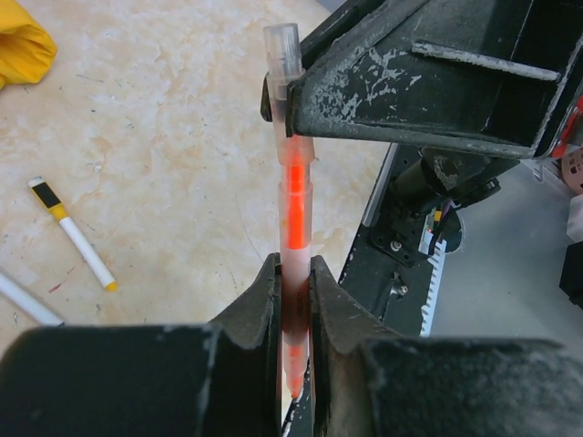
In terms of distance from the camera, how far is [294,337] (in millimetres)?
132

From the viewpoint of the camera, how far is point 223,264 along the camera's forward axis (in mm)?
345

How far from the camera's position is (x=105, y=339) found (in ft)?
0.11

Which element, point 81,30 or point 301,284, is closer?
point 301,284

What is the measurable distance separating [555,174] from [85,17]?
825 mm

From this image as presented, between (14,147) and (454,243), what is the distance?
0.51 metres

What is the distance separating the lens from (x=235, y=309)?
8.9cm

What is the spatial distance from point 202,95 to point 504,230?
48.9 centimetres

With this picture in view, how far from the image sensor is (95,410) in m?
0.03

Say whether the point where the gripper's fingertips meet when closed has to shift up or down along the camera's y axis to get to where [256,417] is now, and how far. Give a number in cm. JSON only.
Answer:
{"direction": "down", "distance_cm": 2.0}

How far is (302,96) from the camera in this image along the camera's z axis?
0.08 m

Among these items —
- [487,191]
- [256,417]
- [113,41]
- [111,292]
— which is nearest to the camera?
[256,417]

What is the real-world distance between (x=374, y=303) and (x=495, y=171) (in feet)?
0.61

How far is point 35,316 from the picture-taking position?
0.853 ft

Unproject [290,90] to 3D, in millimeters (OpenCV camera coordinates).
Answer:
(-1, -29, 80)

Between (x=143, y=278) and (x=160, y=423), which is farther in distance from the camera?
(x=143, y=278)

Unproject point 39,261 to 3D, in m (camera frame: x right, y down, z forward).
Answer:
(-0.204, 0.034, 0.279)

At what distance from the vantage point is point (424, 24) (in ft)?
0.28

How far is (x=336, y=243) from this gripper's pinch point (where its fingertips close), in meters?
0.27

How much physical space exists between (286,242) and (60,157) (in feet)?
0.99

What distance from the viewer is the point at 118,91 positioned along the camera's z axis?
36.4 cm

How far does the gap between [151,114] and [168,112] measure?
1.9 centimetres

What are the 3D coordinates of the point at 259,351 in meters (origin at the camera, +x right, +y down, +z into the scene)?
(-0.007, 0.024, 0.064)

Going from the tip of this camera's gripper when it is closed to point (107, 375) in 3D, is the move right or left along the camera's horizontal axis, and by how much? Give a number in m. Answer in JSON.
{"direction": "left", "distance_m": 0.018}

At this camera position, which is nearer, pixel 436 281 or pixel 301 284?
pixel 301 284

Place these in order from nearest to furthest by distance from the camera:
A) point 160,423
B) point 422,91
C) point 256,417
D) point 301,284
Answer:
point 160,423
point 256,417
point 422,91
point 301,284

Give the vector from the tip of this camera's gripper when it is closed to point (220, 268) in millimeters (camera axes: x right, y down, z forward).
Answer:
(-73, 28, 193)
